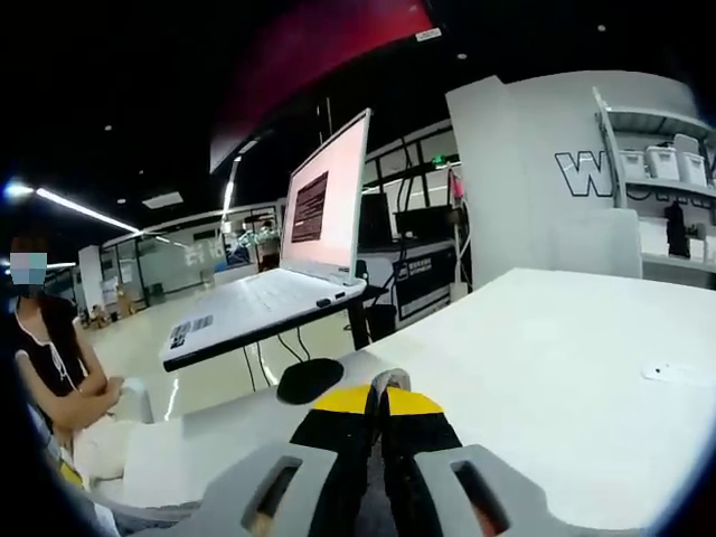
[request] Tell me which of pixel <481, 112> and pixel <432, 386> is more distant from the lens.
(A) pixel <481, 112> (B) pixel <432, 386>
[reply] A
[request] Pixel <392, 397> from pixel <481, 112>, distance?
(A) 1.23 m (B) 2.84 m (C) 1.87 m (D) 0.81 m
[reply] B
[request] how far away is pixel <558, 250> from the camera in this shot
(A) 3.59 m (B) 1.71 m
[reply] B
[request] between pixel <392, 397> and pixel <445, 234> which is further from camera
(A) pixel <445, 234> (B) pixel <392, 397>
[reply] A
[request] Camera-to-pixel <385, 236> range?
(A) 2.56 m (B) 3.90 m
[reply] A
